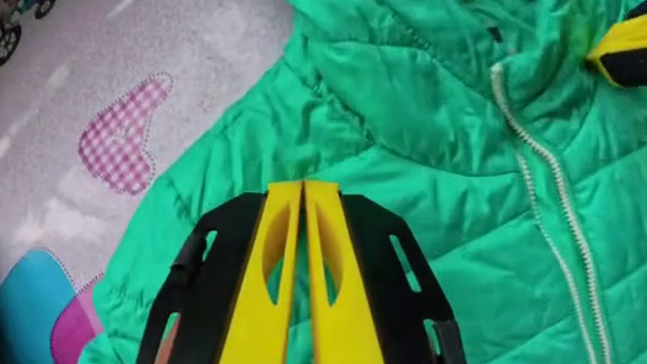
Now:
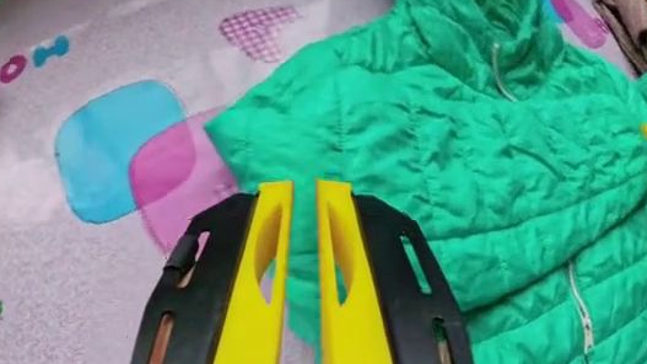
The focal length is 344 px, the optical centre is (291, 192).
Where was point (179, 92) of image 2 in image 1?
[63, 261]
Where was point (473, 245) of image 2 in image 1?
out of view
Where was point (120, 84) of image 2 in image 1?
[17, 259]
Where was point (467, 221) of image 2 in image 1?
out of view
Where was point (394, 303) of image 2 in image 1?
on the gripper
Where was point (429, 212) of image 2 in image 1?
out of view
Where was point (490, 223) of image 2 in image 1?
out of view
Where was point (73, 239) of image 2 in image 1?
out of view
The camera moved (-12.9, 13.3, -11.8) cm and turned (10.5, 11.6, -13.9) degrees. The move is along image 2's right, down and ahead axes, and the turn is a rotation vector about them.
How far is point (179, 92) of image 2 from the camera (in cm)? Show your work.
In image 1: (63, 261)
Lens distortion: too large to triangulate
Depth ≈ 29.5 cm
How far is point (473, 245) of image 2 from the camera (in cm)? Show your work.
In image 1: out of view, so can't triangulate
Depth ≈ 23.6 cm
